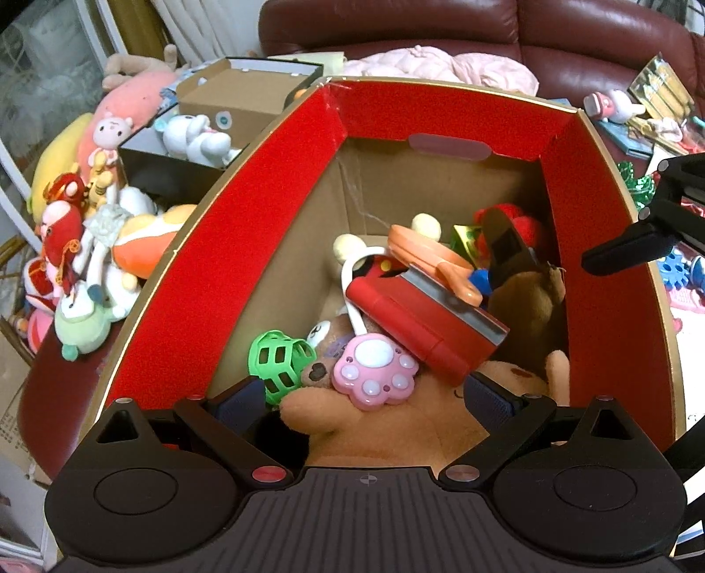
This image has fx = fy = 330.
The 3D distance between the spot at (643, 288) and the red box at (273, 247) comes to 9.9 inches.
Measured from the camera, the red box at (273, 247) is 9.8 inches away.
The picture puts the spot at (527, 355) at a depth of 8.5 inches.
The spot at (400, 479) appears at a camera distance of 2.4 inches.
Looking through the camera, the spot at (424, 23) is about 29.5 inches away.
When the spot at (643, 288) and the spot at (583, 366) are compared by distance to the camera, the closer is the spot at (643, 288).
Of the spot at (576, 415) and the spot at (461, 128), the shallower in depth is the spot at (576, 415).
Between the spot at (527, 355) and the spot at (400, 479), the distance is 7.5 inches.
